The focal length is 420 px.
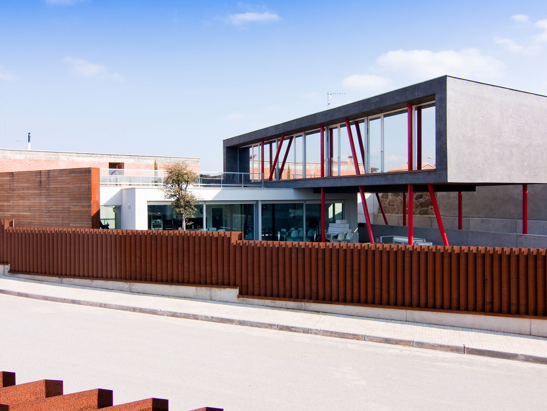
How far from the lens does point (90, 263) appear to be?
41.5 feet

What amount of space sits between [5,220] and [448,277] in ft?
46.4

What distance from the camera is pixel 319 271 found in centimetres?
1002

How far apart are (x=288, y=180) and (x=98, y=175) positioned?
9.51 m

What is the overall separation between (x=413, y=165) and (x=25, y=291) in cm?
1376

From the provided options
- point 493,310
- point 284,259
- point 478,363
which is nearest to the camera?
point 478,363

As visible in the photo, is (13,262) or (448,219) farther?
(448,219)

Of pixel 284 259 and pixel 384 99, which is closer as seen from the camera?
pixel 284 259

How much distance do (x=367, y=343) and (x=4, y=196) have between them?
63.2 ft

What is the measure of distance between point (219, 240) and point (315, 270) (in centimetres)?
266

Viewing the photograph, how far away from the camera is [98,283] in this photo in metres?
12.6

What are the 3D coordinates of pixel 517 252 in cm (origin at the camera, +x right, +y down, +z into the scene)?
(497, 96, 862)

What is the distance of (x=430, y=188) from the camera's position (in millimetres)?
16024

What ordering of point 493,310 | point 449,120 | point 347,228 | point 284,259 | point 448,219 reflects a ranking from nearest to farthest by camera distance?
1. point 493,310
2. point 284,259
3. point 449,120
4. point 347,228
5. point 448,219

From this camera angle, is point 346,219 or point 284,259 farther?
point 346,219

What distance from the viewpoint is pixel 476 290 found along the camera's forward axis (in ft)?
29.0

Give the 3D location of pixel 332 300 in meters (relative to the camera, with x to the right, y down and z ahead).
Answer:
(1.38, 2.21, 9.91)

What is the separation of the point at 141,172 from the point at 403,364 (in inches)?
826

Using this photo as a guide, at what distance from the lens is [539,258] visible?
847 cm

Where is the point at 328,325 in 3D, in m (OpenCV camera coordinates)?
(1.15, 2.53, 8.89)

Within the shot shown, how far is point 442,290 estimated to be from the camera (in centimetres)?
907

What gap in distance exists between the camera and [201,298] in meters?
11.2

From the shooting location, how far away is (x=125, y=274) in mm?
12158
